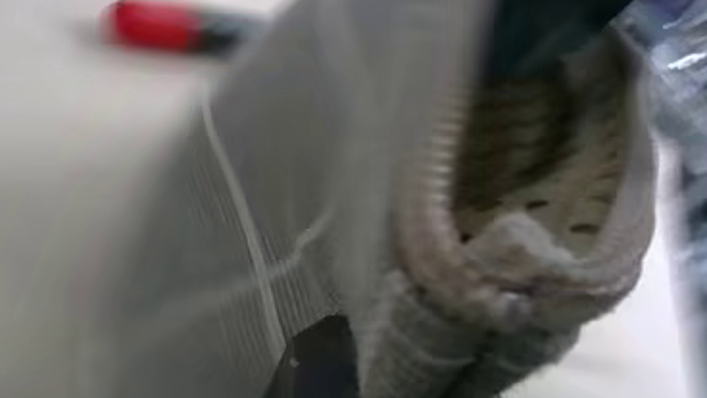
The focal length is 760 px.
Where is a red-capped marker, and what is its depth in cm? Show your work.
Pixel: (171, 24)
Endpoints: (177, 53), (183, 2)
Span in the image = sqrt((183 - 177)**2 + (53 - 2)**2) = 51 px
Physical span ~ 1.9 cm
Depth = focal length * physical span / span in the image = 760 * 1.9 / 51 = 28.3 cm
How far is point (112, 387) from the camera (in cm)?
17.1
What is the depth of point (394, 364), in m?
0.063
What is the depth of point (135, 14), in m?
0.273
